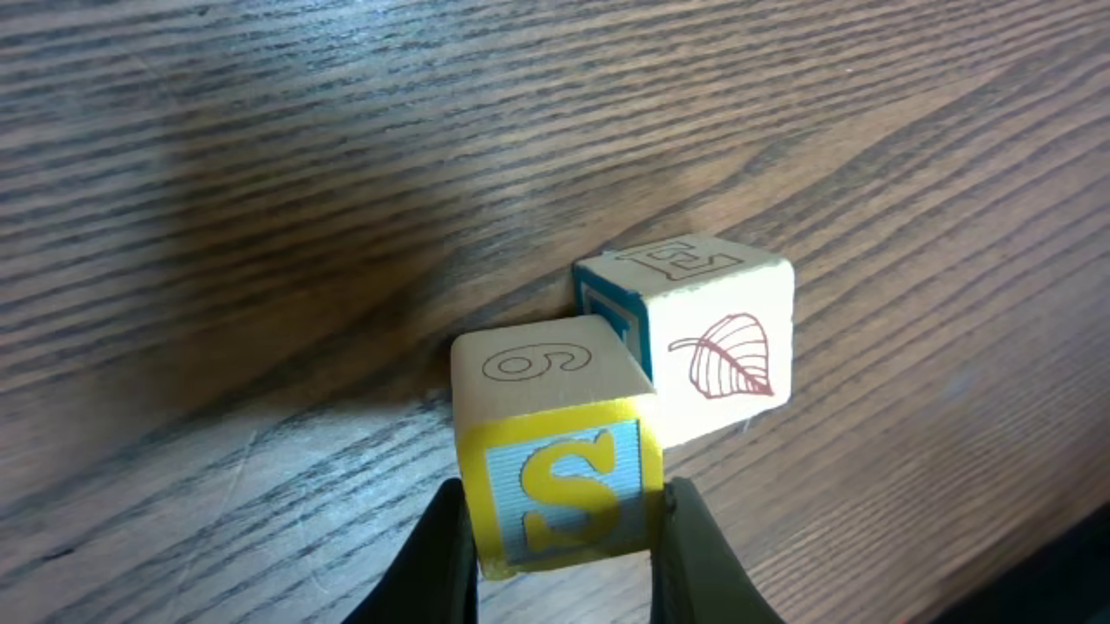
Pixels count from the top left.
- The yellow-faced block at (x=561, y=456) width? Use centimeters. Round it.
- Around 3 centimeters, I'd say.
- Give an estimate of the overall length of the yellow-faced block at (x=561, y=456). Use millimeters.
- I'd guess 42 millimeters.
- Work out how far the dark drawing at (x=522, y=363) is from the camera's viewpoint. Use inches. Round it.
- Roughly 4 inches from the viewpoint.
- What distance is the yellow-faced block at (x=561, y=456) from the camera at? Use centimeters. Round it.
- Maybe 8 centimeters.
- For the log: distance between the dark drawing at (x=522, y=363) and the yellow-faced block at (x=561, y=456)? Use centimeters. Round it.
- My estimate is 2 centimeters.
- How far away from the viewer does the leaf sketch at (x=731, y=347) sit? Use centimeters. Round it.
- Looks like 10 centimeters.
